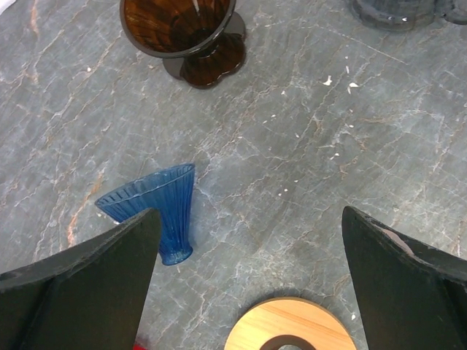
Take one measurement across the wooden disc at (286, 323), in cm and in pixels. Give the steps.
Real size ≈ 9.2 cm
Edge pixels: (236, 323), (341, 323)
Size in pixels = 341 - 236 = 105 px
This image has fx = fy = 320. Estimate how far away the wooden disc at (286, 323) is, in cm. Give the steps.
Distance = focal length × real size / size in pixels = 320 × 9.2 / 105 = 28.0 cm
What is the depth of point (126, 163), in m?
0.35
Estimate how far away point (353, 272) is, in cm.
13.2
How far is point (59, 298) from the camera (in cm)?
7.1
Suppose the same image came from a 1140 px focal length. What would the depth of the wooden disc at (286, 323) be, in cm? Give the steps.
Distance = focal length × real size / size in pixels = 1140 × 9.2 / 105 = 99.9 cm
